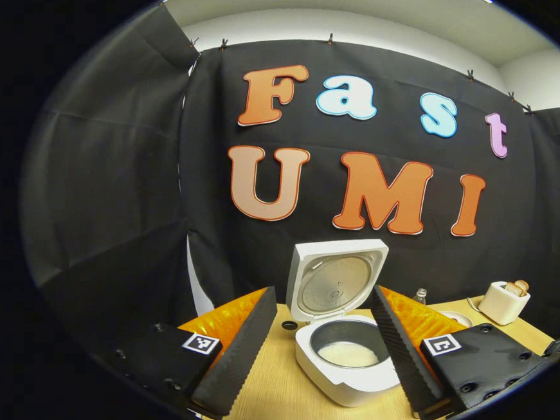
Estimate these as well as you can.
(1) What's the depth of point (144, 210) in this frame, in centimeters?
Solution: 61.5 cm
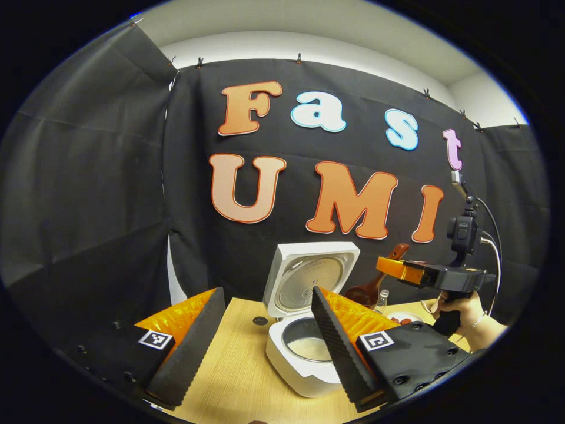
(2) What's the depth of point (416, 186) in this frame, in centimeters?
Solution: 67.5 cm
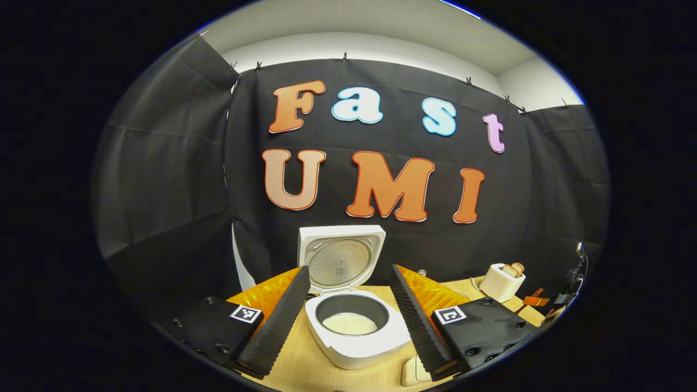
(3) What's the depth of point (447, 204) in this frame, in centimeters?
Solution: 70.7 cm
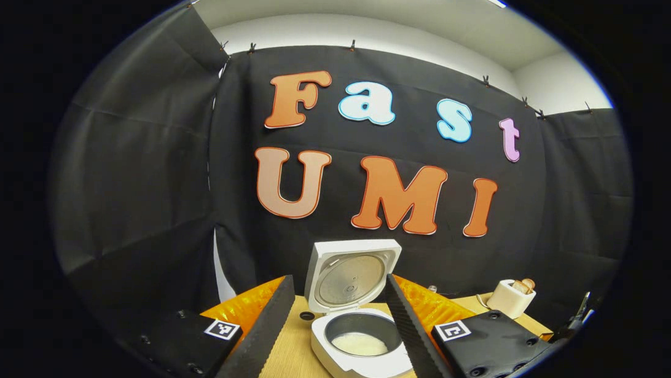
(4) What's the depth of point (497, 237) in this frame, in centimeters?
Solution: 68.4 cm
